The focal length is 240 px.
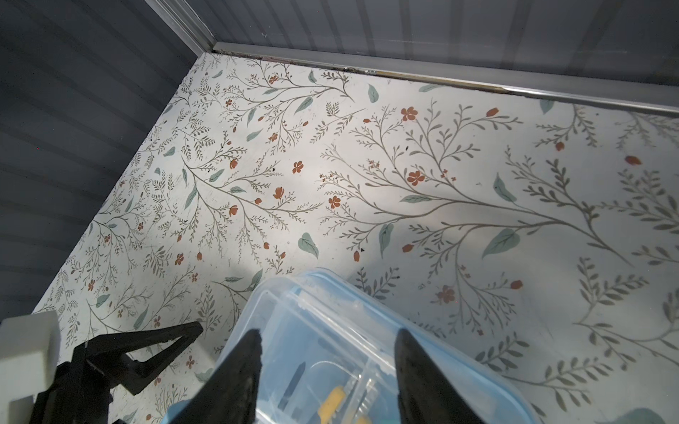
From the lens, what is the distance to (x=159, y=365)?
22.1 centimetres

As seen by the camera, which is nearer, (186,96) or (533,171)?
(533,171)

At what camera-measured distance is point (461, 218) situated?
0.225 metres

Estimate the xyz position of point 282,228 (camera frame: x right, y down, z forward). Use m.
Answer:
(-0.070, 0.018, 0.291)

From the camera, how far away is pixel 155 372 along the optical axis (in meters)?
0.222

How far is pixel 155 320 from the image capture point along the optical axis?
0.319 m

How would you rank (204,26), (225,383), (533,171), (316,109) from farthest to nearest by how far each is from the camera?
1. (204,26)
2. (316,109)
3. (533,171)
4. (225,383)

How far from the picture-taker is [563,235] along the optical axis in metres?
0.196

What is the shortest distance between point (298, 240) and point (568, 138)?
26.7 centimetres

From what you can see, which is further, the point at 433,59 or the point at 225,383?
the point at 433,59

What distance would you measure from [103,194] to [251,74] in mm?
415

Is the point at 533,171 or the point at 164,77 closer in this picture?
the point at 533,171

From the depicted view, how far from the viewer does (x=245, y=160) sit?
0.351 m

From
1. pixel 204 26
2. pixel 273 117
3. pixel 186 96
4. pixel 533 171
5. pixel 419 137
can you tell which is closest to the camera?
pixel 533 171

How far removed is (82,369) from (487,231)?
33.7 cm

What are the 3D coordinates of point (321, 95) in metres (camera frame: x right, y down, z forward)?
(-0.027, -0.154, 0.335)

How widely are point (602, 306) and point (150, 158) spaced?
2.071 ft

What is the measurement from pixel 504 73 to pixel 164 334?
41.9 centimetres

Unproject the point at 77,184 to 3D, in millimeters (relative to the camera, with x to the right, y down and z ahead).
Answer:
(-531, -52, 460)

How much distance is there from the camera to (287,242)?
0.282 metres

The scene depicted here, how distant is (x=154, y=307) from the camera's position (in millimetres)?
325

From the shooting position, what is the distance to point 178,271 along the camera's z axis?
0.331 m

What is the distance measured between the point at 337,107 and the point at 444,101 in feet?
0.427
